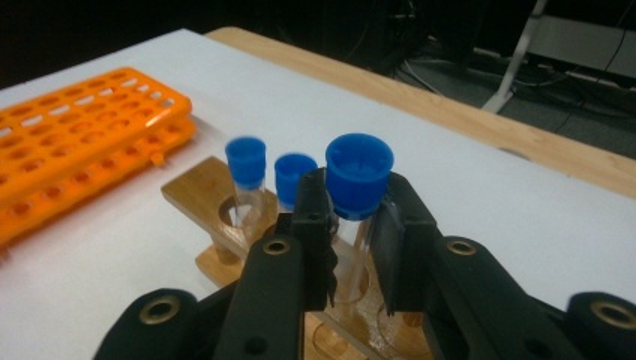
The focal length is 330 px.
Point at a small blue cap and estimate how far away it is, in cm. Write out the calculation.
Position in the image: (294, 164)
Opposite edges: (277, 197), (302, 155)
Size in the image = √((302 - 277)² + (197 - 155)²) = 49 px
Physical size ≈ 1.8 cm
Depth = focal length · physical size / size in the image = 330 · 1.8 / 49 = 12.1 cm
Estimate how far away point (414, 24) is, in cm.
178.5
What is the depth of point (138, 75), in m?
0.34
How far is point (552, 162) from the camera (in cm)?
34.2
